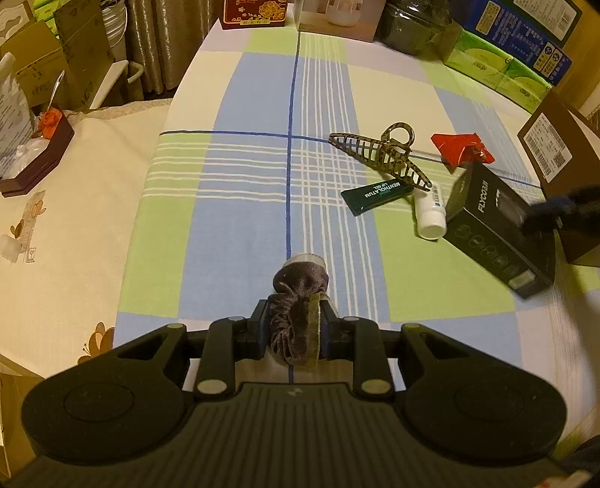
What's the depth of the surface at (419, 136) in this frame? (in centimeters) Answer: 29cm.
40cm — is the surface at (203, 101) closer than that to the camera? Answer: Yes.
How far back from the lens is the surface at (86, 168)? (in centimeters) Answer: 52cm.
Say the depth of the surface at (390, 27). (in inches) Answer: 14in.
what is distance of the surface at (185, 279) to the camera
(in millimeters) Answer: 182mm.
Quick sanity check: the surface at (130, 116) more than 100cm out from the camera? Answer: No.
